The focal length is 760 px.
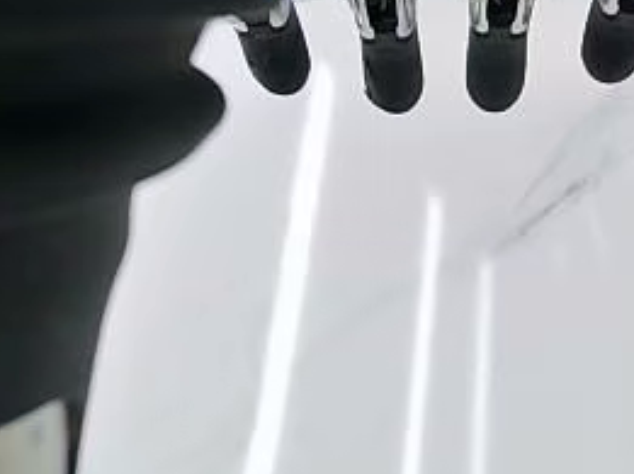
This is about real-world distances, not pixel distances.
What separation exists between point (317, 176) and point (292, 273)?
10.6 centimetres

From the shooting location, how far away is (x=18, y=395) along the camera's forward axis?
0.206ft

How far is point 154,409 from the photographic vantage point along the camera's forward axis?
81.2cm

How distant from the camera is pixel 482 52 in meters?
0.17

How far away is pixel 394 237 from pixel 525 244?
0.434 feet

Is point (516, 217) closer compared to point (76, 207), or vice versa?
point (76, 207)

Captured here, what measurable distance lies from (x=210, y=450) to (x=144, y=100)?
741 millimetres

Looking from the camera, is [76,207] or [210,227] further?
[210,227]

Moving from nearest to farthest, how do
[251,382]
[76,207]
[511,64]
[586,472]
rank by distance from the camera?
[76,207]
[511,64]
[586,472]
[251,382]

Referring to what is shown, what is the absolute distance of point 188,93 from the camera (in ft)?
0.22

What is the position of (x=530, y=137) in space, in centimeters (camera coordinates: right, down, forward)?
(20.5, -9.5, 71.2)

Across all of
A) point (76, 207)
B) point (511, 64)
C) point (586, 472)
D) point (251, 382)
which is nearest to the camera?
point (76, 207)

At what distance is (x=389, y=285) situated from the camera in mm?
733

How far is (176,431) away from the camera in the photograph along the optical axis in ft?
2.60

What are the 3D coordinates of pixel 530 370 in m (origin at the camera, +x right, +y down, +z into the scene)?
(0.183, 0.115, 0.643)

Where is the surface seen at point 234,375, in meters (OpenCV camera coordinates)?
(-0.078, 0.135, 0.782)

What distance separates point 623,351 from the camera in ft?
2.01

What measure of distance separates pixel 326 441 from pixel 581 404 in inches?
9.18

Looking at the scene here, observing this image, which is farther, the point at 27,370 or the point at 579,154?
the point at 579,154

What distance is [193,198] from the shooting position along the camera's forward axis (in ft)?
2.89

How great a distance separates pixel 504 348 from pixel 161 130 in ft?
2.07

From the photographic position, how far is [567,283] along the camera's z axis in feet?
2.14
